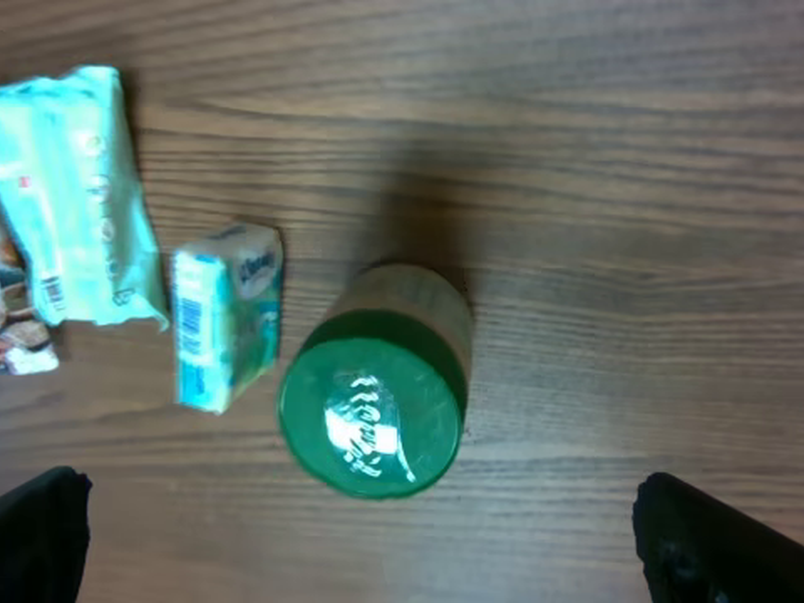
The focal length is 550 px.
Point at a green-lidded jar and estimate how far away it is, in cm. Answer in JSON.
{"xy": [374, 392], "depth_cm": 17.8}
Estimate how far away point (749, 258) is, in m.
0.22
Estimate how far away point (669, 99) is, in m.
0.20
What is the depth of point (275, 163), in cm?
24.6
